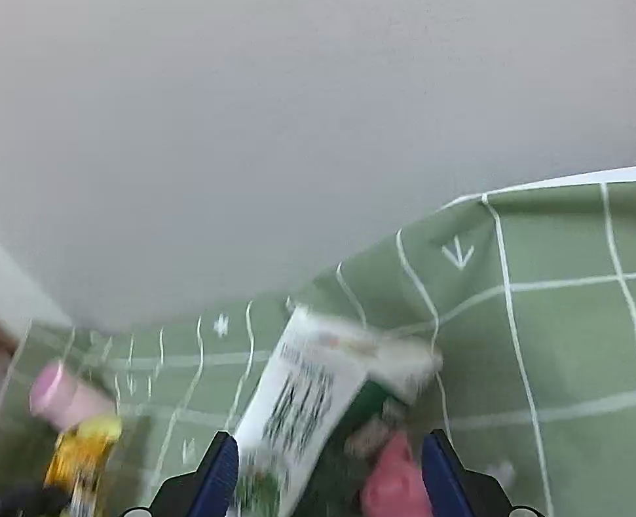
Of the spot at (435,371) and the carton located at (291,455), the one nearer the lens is the carton located at (291,455).
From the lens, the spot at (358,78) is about 163 mm away.
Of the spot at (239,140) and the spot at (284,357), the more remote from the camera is the spot at (239,140).
